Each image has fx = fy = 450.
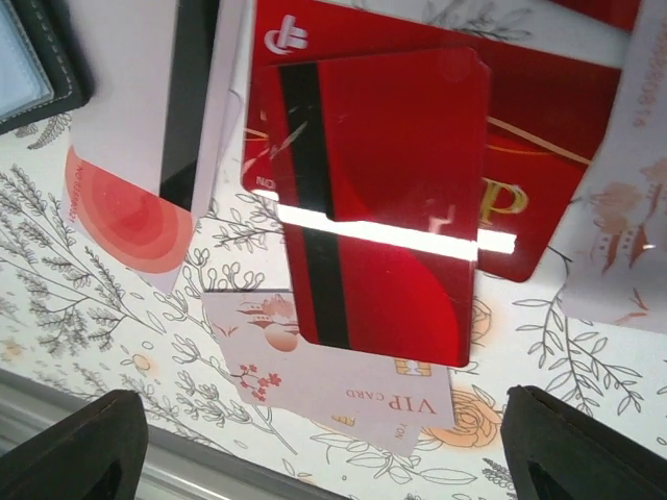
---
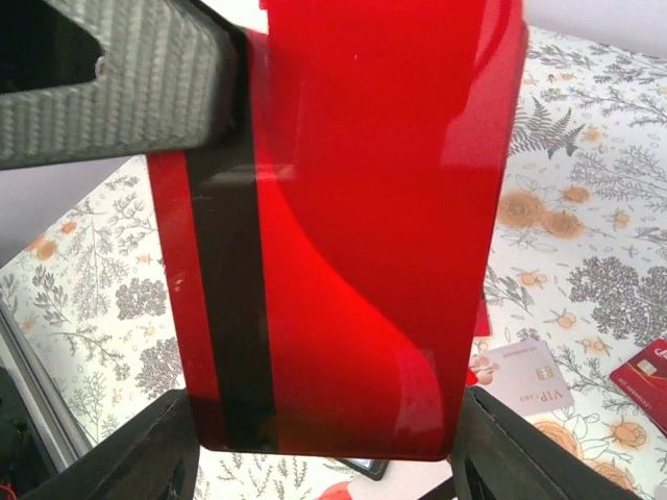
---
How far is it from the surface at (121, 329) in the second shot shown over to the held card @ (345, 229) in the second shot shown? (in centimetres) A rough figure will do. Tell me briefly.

Around 47 cm.

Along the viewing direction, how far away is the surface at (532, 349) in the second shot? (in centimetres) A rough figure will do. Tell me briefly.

Estimated at 37 cm.

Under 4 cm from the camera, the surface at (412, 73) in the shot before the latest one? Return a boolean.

False

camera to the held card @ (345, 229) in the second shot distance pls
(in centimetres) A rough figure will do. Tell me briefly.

Roughly 7 cm.

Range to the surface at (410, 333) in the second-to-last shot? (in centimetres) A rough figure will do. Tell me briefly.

Estimated at 14 cm.

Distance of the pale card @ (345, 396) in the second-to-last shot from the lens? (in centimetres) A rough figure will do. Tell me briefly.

Approximately 16 cm.

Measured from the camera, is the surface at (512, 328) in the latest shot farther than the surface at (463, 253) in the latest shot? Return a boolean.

True

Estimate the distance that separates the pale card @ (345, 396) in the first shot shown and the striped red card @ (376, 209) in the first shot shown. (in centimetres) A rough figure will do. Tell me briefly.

That's roughly 8 cm.

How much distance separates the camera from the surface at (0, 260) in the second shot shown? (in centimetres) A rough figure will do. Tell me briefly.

Roughly 62 cm.

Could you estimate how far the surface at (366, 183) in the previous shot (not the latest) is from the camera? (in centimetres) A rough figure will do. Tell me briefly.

Estimated at 12 cm.

